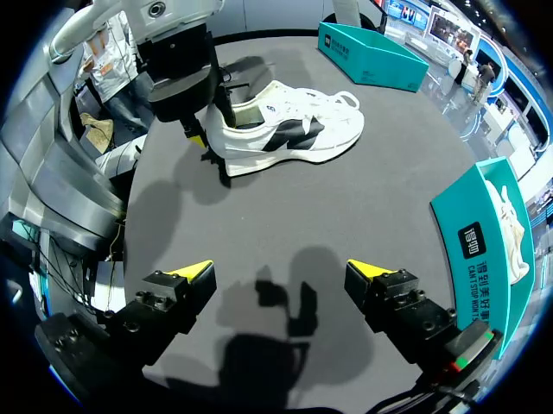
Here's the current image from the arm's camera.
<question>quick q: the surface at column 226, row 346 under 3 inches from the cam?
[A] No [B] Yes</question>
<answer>[A] No</answer>
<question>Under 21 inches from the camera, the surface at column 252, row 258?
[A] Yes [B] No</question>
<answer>[A] Yes</answer>
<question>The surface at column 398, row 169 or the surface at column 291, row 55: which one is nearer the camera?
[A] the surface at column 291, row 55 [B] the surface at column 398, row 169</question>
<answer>[B] the surface at column 398, row 169</answer>
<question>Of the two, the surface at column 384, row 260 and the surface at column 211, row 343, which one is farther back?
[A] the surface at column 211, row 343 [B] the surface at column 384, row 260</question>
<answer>[B] the surface at column 384, row 260</answer>
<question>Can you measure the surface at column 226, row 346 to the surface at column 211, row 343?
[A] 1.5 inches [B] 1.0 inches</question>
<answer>[B] 1.0 inches</answer>
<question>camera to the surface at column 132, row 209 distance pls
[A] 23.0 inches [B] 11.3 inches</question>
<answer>[B] 11.3 inches</answer>
